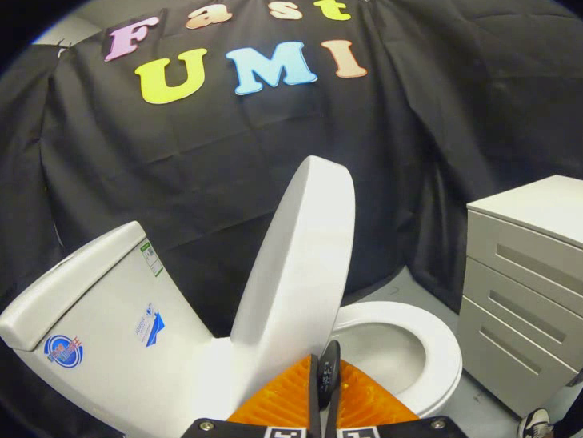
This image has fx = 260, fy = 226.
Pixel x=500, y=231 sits 33.7cm from the camera.
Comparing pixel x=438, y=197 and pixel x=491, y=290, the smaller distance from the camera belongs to pixel x=491, y=290.
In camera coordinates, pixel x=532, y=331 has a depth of 26.8cm.
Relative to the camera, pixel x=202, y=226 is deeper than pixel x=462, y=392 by 48.3cm.
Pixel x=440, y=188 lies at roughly 96.2cm from the camera.
